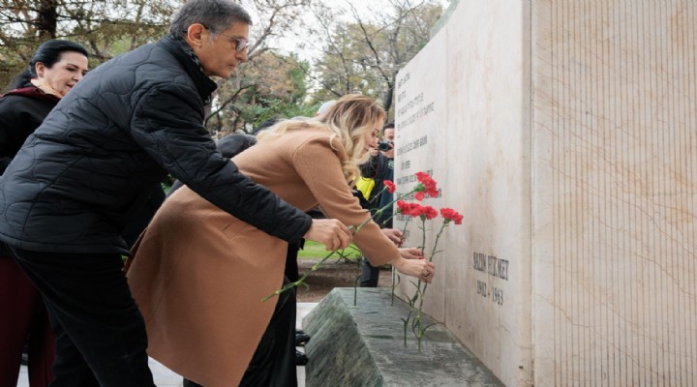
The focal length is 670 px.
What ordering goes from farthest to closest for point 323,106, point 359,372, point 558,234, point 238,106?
point 238,106, point 323,106, point 359,372, point 558,234

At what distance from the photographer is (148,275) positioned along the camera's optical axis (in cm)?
252

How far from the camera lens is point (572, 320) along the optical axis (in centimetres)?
225

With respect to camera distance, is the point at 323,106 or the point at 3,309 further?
the point at 323,106

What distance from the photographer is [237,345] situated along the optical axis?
234 cm

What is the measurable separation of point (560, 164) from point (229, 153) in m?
2.01

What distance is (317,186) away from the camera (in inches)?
96.5

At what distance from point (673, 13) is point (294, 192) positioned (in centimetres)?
150

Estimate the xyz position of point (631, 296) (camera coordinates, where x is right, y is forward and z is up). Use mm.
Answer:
(964, 2264, -351)

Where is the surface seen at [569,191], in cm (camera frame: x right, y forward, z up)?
(76, 227, 1)

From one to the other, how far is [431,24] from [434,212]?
42.8 ft

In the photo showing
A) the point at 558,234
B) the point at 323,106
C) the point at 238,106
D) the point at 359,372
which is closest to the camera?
the point at 558,234

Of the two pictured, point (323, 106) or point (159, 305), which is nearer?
point (159, 305)

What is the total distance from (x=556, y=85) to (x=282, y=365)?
1.43 meters

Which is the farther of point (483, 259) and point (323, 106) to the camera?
point (323, 106)

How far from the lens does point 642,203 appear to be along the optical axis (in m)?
2.28

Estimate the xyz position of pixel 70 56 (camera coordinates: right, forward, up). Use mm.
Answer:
(-1300, 3107, 640)

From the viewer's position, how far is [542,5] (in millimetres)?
2312

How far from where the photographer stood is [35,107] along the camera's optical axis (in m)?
2.92

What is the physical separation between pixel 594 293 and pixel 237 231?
126 centimetres

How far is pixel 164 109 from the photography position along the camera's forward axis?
6.24ft

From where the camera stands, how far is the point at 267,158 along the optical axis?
8.27 feet

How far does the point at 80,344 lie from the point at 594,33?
1963mm
